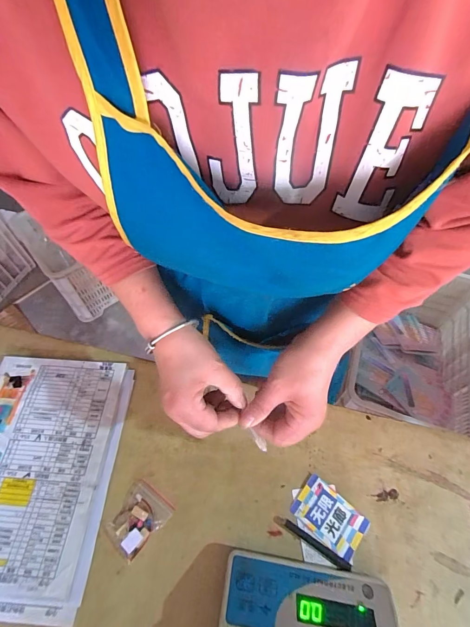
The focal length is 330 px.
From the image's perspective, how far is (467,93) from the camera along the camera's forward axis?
0.149 metres

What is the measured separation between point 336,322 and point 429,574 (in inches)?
13.77

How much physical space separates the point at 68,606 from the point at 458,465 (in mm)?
535

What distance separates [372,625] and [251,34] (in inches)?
20.06

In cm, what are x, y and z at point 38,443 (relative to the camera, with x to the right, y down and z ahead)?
(-28.9, 19.1, 48.0)

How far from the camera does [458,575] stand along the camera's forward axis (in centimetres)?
40.1

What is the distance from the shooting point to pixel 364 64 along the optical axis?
143mm

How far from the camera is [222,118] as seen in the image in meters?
0.161

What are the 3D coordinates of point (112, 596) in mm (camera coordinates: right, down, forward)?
(-146, 336, 389)

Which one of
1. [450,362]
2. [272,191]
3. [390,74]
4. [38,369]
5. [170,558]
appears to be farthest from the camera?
[450,362]

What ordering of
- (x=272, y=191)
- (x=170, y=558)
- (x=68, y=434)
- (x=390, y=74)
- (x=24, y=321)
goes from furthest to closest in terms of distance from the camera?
(x=24, y=321) > (x=68, y=434) > (x=170, y=558) > (x=272, y=191) > (x=390, y=74)

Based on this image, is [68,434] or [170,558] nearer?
[170,558]

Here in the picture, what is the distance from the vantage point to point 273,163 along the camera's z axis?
0.177 meters

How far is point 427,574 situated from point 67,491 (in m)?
0.473

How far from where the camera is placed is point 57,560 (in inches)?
15.91

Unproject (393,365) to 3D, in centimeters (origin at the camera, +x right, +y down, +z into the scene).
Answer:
(58.8, 19.4, 121.4)

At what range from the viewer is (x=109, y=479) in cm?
45.4

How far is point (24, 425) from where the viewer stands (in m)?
0.492

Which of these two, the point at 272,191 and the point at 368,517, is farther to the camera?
the point at 368,517

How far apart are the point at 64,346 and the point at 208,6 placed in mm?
562

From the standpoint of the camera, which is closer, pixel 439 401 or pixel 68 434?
pixel 68 434

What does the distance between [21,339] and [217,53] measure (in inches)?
23.56

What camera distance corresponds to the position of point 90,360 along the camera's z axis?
55.9 cm
